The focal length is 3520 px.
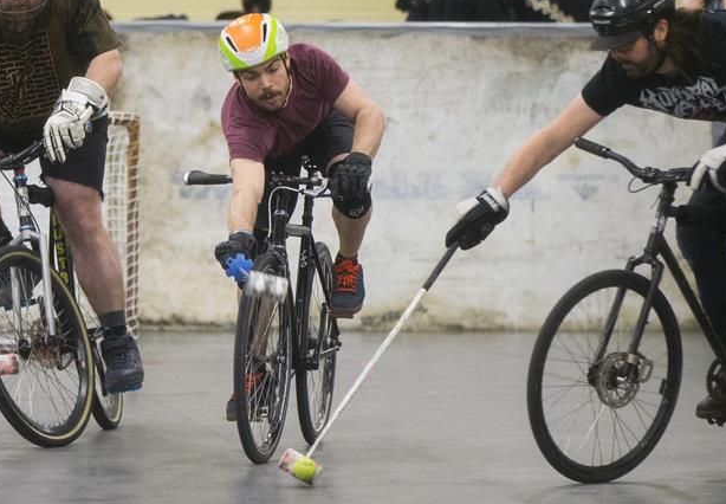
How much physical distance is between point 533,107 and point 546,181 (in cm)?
42

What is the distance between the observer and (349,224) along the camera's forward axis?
1287cm

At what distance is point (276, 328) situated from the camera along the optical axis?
11762 mm

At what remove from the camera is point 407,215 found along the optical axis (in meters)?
18.7

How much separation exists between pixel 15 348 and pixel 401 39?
6.76m

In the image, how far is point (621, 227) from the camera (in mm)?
18746

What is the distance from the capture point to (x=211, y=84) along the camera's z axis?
1876cm

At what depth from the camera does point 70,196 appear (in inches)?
504

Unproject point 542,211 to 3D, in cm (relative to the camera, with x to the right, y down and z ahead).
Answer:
(95, -22, 1873)

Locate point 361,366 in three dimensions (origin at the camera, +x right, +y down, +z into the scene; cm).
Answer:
(-1, 53, 1649)

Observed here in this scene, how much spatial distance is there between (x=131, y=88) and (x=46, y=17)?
19.6 ft

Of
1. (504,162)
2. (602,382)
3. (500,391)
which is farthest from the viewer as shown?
(504,162)

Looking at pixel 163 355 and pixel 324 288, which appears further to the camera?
pixel 163 355

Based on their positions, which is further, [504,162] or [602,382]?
[504,162]

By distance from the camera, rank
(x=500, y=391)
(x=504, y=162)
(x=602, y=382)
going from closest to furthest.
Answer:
(x=602, y=382) < (x=500, y=391) < (x=504, y=162)

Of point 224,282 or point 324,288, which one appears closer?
point 324,288

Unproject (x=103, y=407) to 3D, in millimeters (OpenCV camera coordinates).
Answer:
(-971, 582, 13175)

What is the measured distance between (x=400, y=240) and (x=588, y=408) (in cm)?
777

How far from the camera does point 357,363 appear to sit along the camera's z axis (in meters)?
16.6

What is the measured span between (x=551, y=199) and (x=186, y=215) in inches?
76.8

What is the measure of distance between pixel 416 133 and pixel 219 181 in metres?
7.06

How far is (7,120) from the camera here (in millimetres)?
12890

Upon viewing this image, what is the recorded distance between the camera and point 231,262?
36.2 feet
